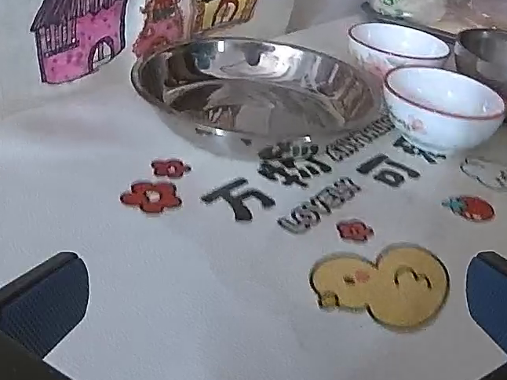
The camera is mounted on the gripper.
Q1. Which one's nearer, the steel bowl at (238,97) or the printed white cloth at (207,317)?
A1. printed white cloth

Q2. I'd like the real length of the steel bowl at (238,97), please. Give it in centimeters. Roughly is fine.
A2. 16

